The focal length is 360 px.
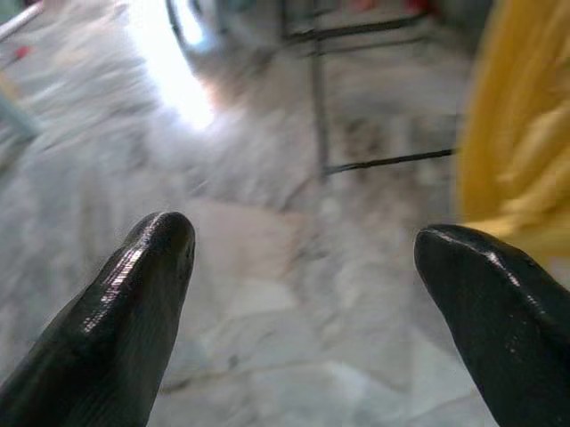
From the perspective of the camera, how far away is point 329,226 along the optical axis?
36.71 inches

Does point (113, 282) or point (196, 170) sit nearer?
point (113, 282)

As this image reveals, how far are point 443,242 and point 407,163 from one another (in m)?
1.025

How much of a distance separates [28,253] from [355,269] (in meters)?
0.833

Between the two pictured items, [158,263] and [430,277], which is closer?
[158,263]

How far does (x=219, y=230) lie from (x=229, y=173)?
206mm

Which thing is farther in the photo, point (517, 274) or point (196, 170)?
point (196, 170)

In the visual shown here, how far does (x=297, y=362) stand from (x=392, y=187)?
52.5 centimetres

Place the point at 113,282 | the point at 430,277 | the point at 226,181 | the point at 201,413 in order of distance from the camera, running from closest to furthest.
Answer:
the point at 113,282
the point at 430,277
the point at 201,413
the point at 226,181

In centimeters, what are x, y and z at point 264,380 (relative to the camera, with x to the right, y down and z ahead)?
(-4.8, 35.0, 75.4)

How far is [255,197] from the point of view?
1.011 metres

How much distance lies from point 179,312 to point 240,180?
0.976m

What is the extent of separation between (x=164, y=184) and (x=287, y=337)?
57.4cm

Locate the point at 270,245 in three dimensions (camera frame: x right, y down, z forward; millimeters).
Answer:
(-42, 83, 910)

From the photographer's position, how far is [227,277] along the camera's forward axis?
86.8 cm

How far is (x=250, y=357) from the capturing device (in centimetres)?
77.6

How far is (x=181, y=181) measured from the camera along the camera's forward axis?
1066mm

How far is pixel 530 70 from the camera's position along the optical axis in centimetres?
52.0

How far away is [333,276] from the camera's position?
33.61 inches

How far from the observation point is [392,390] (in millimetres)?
721

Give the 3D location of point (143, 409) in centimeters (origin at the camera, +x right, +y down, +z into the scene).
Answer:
(-2.8, 3.8, 7.0)

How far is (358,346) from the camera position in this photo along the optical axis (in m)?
0.772

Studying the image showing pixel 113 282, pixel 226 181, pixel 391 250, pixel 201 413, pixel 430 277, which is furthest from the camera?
pixel 226 181
